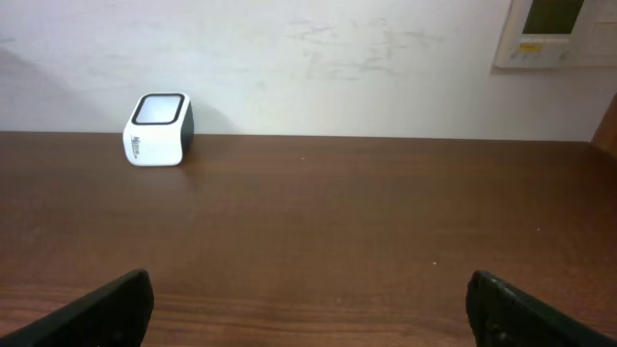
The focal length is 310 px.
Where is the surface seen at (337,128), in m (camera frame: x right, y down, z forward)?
(0.065, -0.088, 0.630)

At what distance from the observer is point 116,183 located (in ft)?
1.520

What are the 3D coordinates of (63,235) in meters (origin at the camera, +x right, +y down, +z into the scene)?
(-0.283, 0.074, 0.361)

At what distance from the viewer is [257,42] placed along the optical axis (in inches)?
21.70

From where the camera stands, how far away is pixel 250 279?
1.021 feet

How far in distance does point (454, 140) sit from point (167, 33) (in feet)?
1.892

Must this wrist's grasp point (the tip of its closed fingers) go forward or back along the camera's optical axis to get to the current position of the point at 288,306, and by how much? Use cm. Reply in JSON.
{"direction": "forward", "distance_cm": 19.0}

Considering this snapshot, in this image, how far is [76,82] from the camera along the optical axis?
0.587 metres

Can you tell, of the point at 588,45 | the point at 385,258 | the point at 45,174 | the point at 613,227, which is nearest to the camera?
the point at 385,258

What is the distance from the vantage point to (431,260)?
1.105 ft

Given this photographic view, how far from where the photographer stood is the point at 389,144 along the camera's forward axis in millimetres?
607

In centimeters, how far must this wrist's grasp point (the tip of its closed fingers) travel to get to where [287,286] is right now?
22.3

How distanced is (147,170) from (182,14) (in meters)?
0.270

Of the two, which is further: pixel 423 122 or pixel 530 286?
pixel 423 122

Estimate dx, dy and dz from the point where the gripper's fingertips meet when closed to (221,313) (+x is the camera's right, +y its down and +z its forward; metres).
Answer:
(-0.075, 0.091, 0.181)

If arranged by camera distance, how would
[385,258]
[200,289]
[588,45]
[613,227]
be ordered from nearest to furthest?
[200,289] → [385,258] → [613,227] → [588,45]

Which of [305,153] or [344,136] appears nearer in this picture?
[305,153]

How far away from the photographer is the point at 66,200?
424 mm

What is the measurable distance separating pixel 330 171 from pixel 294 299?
254 millimetres

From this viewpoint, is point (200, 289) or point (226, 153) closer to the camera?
point (200, 289)

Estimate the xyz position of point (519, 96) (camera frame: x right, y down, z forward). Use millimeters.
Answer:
(408, -144, 592)

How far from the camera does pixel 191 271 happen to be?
1.046 feet

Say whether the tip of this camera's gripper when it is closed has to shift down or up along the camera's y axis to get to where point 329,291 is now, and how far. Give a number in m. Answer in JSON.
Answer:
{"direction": "down", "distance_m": 0.080}

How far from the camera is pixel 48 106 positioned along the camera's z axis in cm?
61.2

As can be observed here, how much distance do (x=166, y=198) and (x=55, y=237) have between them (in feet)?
0.420

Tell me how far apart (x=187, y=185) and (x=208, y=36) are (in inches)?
10.67

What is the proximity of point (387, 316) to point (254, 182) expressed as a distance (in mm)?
271
